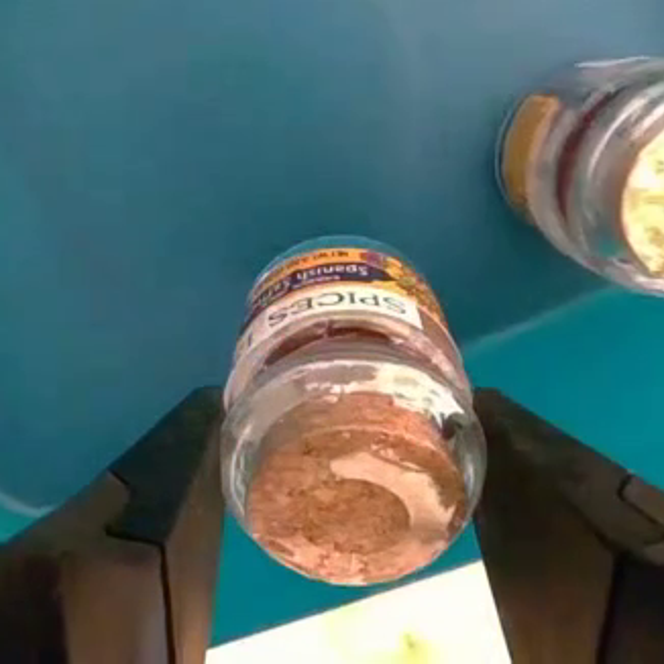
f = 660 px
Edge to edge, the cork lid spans 0.029m.
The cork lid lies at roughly 0.084m from the camera.
